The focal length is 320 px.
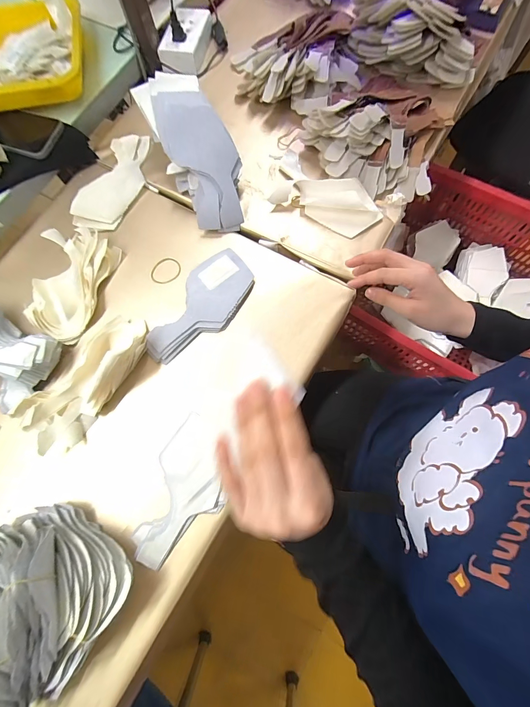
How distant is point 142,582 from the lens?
0.389 meters

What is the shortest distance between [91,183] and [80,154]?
67 millimetres

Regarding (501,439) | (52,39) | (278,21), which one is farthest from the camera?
(278,21)

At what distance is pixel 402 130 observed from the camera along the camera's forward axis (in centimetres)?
48.4

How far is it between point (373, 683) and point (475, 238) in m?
0.894

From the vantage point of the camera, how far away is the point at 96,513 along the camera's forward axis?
1.367 feet

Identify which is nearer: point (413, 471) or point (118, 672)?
point (413, 471)

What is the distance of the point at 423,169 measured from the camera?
515 mm

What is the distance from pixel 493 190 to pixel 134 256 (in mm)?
747

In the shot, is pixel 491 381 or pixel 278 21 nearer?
pixel 491 381

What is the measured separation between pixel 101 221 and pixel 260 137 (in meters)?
0.307

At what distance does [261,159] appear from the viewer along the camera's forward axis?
0.542 meters

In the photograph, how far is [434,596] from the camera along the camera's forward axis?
0.738 ft

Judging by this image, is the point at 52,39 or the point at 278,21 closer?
the point at 52,39

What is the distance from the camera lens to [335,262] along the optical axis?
1.601ft

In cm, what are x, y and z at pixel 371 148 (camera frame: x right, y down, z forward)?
(16.0, -30.9, 48.7)

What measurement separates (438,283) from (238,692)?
119.0cm

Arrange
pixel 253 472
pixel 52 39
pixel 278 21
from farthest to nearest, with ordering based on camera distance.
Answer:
pixel 278 21 > pixel 52 39 > pixel 253 472

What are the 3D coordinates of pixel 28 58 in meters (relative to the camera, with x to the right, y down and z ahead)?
(-0.415, -0.518, 0.568)

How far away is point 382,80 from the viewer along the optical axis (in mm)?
573

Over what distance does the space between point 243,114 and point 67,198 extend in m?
0.345

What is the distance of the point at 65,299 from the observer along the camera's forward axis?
1.559 ft

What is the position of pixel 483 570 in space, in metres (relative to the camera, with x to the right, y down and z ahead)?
(0.131, 0.131, 0.195)
